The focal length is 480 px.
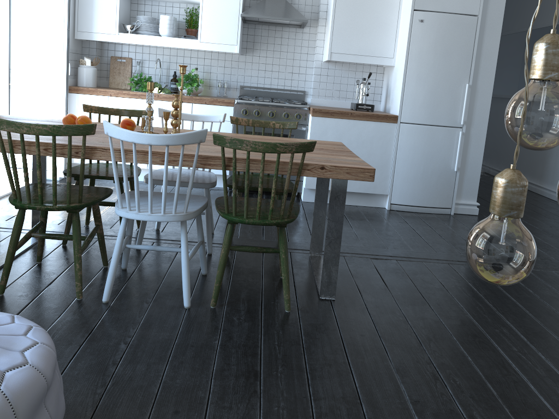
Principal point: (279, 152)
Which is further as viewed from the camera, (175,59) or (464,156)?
(175,59)

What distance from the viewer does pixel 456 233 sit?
153 inches

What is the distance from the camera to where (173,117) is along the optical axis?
274cm

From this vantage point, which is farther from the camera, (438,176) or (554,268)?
(438,176)

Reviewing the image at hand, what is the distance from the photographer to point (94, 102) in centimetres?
458

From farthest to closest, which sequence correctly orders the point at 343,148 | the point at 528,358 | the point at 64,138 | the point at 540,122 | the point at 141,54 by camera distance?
the point at 141,54 → the point at 343,148 → the point at 64,138 → the point at 528,358 → the point at 540,122

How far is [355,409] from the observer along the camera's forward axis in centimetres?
162

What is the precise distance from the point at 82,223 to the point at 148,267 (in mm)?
926

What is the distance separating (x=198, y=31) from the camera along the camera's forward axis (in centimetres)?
463

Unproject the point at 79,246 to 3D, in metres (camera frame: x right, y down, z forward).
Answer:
(-0.93, 0.44, 2.24)

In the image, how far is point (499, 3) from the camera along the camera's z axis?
4.29 metres

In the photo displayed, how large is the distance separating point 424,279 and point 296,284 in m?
0.80

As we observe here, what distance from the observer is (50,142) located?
2162mm

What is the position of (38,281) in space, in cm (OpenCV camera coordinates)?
(-119, 64, 237)

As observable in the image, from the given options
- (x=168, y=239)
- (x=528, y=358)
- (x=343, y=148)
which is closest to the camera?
(x=528, y=358)

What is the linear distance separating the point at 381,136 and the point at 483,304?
205 centimetres

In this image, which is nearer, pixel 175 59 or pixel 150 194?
pixel 150 194

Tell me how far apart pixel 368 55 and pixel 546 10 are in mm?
3094

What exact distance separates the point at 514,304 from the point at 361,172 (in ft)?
3.96

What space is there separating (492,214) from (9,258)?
227 centimetres

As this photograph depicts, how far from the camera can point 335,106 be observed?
5003mm

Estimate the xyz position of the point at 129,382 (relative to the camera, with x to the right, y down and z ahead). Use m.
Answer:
(-0.52, 0.80, 1.66)

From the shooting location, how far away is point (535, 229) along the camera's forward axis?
4.19 meters
